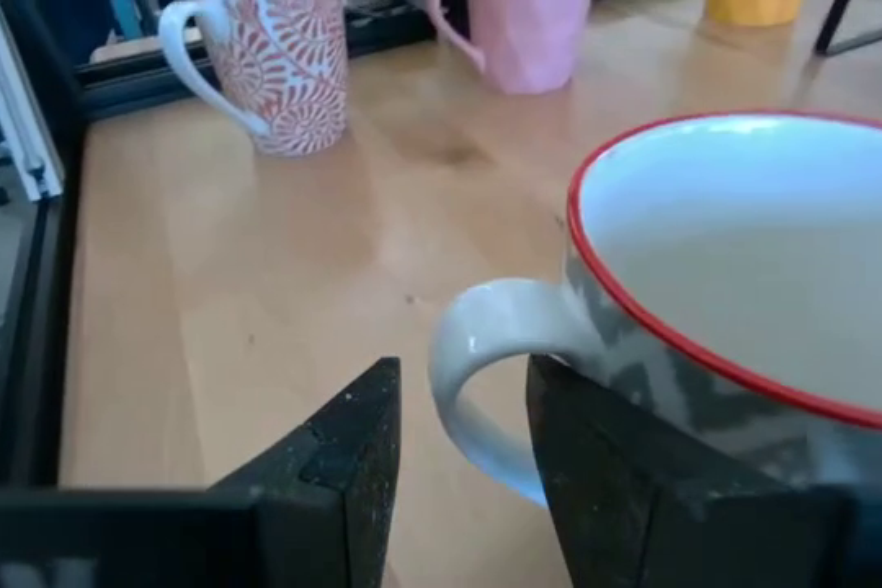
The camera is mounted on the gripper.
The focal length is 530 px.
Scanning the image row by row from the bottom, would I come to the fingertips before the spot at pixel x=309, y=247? Yes.
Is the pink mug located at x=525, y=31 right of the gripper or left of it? Right for the pink mug located at x=525, y=31.
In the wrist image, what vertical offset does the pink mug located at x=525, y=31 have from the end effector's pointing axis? Looks like 9.5 centimetres up.
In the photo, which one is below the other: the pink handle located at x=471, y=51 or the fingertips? The fingertips appear below the pink handle located at x=471, y=51 in the photo.
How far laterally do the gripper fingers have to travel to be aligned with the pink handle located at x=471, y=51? Roughly 2.8 centimetres right for the pink handle located at x=471, y=51.
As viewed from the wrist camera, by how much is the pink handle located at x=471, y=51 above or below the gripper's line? That's 8.5 centimetres up, gripper frame.
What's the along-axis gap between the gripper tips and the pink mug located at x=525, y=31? Approximately 28.7 centimetres.
